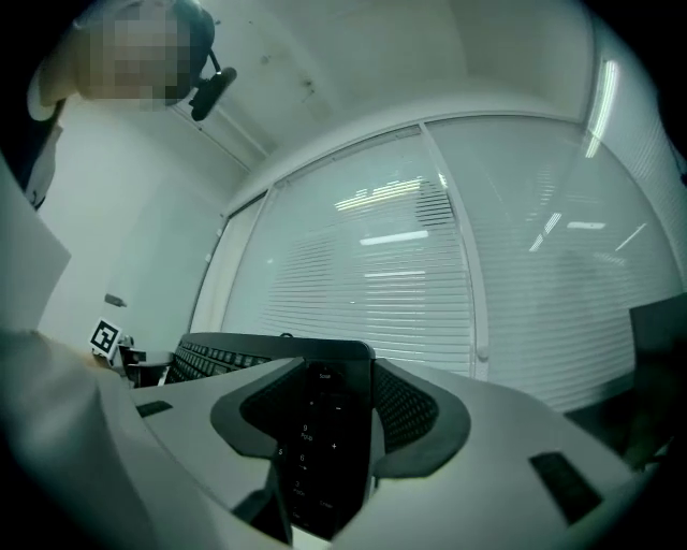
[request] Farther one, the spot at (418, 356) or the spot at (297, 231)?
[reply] the spot at (297, 231)
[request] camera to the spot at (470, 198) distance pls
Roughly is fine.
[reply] 44 centimetres
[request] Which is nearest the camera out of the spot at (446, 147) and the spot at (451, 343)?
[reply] the spot at (451, 343)
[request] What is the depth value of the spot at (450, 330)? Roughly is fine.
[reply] 36 centimetres
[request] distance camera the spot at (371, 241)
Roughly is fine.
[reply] 58 centimetres
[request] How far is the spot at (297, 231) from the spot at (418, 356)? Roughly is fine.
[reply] 77 centimetres
